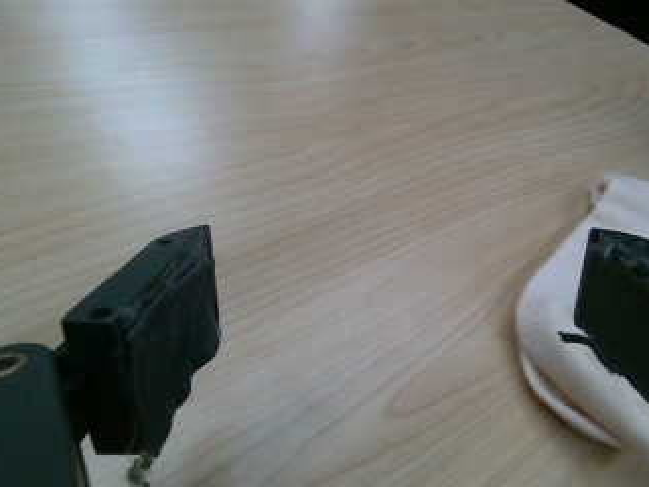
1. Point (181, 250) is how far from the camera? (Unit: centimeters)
8.5 cm.
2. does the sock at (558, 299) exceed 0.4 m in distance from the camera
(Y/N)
N.
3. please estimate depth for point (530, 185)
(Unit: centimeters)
24.0 cm.
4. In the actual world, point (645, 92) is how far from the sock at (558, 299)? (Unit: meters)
0.333 m.
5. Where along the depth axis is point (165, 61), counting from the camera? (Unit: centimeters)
25.9 cm.
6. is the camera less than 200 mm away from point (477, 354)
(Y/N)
Y.
